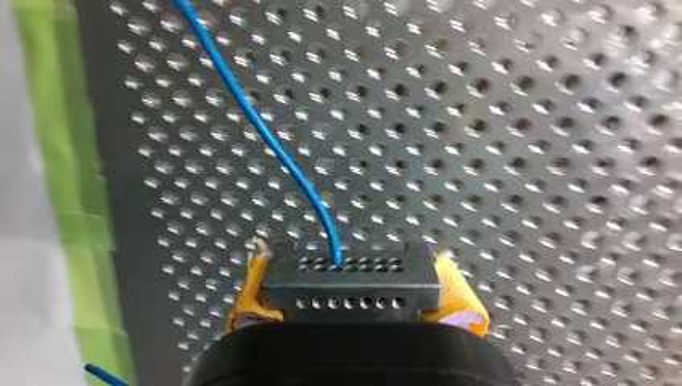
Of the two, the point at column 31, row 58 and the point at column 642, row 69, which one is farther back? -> point at column 31, row 58
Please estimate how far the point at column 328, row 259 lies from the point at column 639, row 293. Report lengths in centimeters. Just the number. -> 21.4
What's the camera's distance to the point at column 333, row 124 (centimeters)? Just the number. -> 25.9
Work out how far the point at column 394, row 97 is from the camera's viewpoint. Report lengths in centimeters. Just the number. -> 24.7
